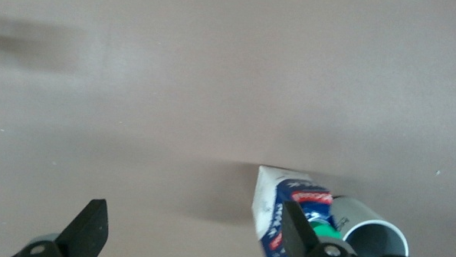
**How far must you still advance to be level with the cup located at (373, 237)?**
Something like 0.252 metres.

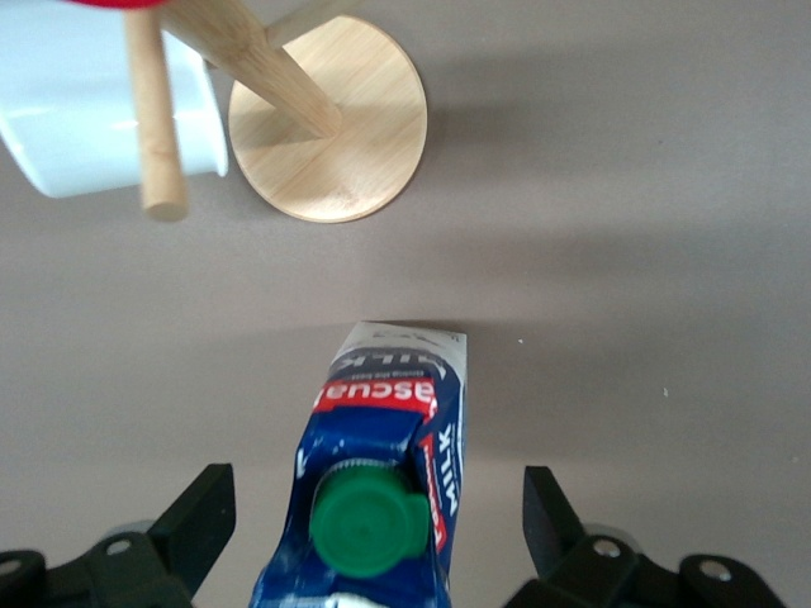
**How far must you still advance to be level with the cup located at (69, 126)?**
Something like 0.005 metres.

